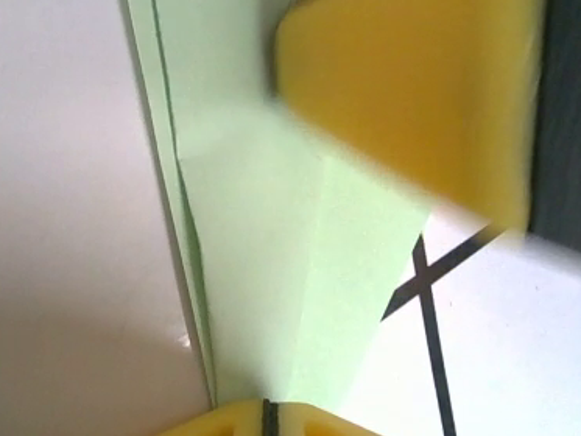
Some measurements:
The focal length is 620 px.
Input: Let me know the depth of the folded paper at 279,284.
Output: Looks like 0.097 meters.
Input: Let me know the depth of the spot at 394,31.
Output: Looks like 0.069 meters.
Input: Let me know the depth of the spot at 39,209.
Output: Looks like 0.071 meters.
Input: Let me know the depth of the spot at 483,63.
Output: Looks like 0.062 meters.
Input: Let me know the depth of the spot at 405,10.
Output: Looks like 0.068 meters.
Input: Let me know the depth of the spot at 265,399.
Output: Looks like 0.090 meters.
